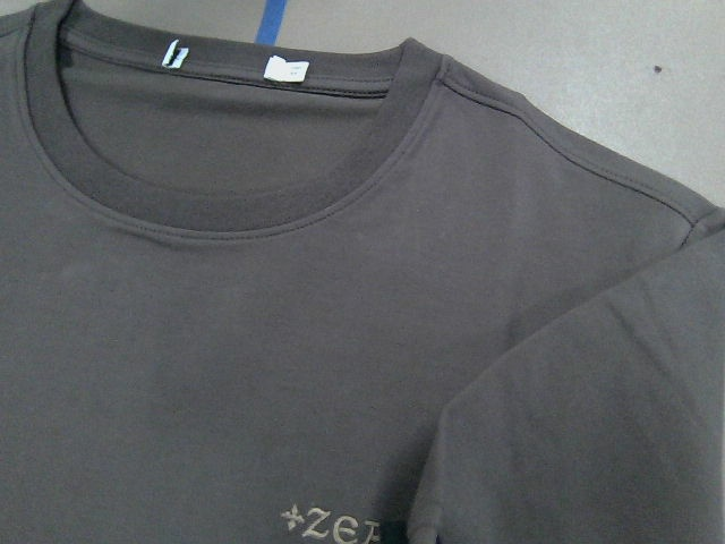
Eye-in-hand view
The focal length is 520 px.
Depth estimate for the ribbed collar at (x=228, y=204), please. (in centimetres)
22 cm
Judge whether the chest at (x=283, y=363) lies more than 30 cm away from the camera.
no
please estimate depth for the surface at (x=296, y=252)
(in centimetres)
22 cm
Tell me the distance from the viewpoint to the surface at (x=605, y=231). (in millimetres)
217 mm
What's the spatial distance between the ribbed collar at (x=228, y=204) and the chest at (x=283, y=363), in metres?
0.07 m
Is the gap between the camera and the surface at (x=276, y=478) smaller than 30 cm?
yes
